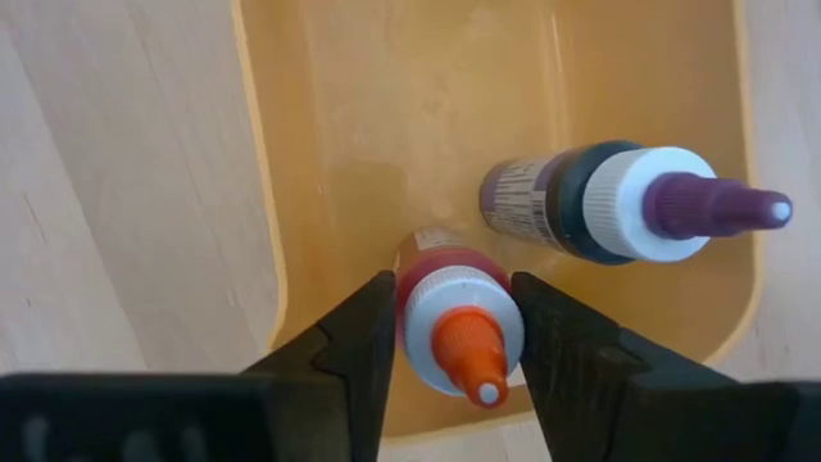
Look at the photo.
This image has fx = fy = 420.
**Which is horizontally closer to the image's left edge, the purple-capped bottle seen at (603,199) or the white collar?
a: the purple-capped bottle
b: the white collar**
b

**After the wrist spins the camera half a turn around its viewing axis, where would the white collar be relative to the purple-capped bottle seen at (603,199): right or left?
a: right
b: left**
a

